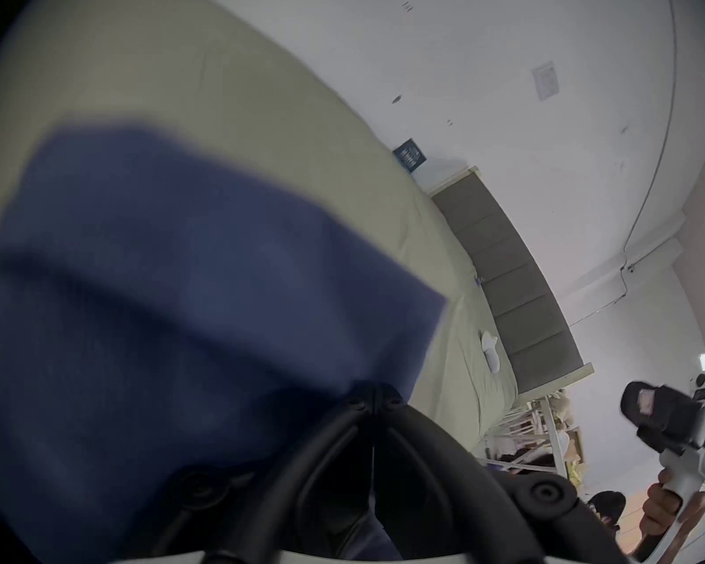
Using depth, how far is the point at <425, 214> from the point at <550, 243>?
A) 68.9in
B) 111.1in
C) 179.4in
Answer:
A
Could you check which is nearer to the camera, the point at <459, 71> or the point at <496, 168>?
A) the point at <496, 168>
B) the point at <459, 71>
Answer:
B
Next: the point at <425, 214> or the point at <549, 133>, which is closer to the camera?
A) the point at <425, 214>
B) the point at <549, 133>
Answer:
A
